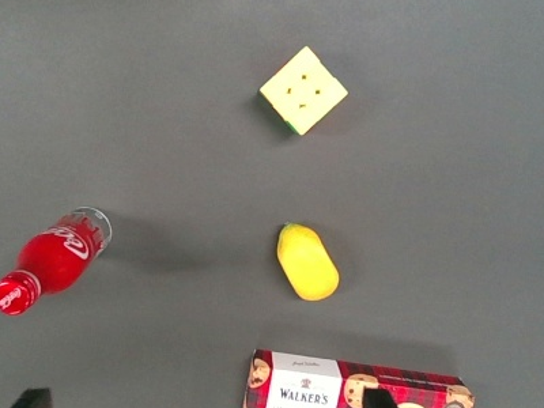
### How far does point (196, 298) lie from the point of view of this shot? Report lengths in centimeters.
56.0 centimeters.

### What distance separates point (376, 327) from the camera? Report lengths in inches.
22.9 inches.

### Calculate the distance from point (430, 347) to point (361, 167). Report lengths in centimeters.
21.9 centimeters.

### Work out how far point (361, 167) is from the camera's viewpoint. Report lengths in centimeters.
54.5 centimeters.

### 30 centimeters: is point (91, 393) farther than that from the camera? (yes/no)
Yes.

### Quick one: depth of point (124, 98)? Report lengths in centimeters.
51.3 centimeters.

